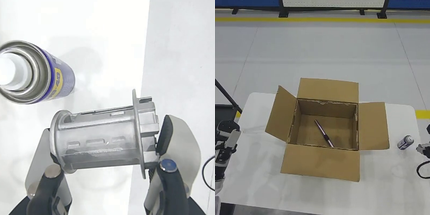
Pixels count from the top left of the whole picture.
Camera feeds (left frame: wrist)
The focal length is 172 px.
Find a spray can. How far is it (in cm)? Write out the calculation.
Location: (35, 73)
Edge pixels: (14, 102), (45, 51)
Size in pixels = √((45 - 14)² + (102 - 51)²) = 60 px
Physical size ≈ 4.5 cm
Distance from the camera = focal length · physical size / size in pixels = 172 · 4.5 / 60 = 12.9 cm
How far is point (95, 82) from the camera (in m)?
0.214
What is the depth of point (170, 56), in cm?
73.9
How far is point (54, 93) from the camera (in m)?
0.150
